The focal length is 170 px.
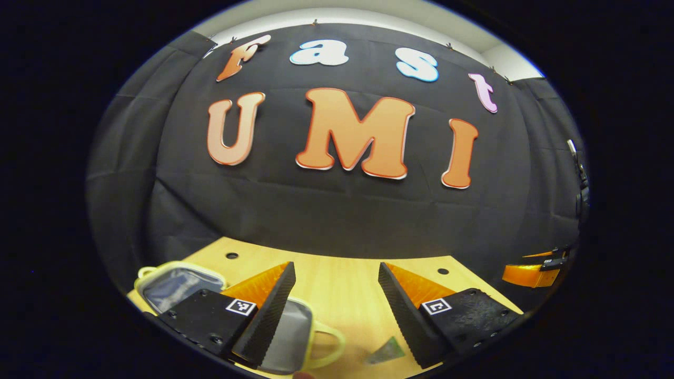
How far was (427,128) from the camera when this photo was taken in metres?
0.513

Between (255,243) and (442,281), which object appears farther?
(255,243)

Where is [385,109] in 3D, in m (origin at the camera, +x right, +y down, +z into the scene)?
(0.167, -0.322, 0.492)

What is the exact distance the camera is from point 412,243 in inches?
24.81

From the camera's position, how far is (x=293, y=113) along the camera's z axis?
0.514m

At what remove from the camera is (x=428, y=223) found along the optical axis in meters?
0.611

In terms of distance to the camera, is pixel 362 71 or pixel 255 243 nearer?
pixel 362 71

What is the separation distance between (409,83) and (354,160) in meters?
0.423

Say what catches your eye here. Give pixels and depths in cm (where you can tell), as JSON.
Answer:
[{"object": "suitcase", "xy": [179, 284]}, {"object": "desk", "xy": [342, 284], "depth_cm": 46.1}, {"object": "greenish packet", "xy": [387, 351]}]

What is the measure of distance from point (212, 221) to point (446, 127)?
1117mm

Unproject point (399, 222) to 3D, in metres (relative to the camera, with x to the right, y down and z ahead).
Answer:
(0.246, 0.133, 0.608)

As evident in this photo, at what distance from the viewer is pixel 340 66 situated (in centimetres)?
46.7

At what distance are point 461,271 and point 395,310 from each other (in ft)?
2.244

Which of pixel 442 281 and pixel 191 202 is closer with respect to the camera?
pixel 442 281

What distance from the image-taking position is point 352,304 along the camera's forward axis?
362mm

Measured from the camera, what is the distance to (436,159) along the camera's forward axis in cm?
54.2

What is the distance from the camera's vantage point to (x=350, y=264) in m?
0.594

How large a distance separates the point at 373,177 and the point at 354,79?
16.28 inches
